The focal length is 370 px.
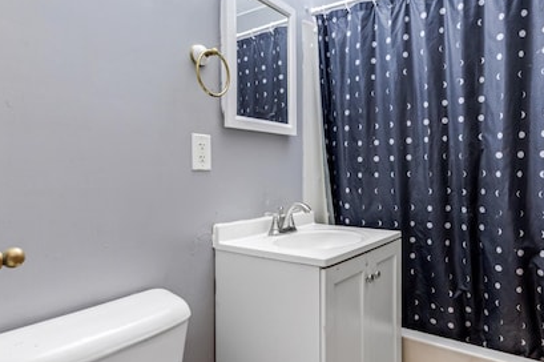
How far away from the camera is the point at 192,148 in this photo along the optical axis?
1.30 meters

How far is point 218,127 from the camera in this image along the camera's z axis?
1.39 m

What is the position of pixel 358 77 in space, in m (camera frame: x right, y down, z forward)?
(0.43, -0.51, 1.82)

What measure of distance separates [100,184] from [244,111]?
24.1 inches

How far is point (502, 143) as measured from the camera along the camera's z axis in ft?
4.70

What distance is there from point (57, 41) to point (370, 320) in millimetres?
1307

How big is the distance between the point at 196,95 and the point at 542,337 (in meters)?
1.61

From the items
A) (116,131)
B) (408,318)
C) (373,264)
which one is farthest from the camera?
(408,318)

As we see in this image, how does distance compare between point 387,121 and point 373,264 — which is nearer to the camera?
point 373,264

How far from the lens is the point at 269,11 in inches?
63.4

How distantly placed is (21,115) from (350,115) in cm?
135

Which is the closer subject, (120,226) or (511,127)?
(120,226)

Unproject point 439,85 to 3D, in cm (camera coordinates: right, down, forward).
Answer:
(74, -42, 160)

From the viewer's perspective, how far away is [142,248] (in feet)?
3.82

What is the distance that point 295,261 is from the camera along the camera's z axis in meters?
1.16

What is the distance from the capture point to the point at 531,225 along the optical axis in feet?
4.52

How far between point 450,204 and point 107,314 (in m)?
1.36

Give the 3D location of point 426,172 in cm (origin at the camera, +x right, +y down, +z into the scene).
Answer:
(70, -4, 162)

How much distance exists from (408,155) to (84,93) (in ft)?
4.27

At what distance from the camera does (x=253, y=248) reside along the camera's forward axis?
127cm

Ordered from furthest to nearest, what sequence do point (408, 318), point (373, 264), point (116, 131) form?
point (408, 318)
point (373, 264)
point (116, 131)

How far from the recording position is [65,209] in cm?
100

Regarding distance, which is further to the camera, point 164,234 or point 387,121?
point 387,121
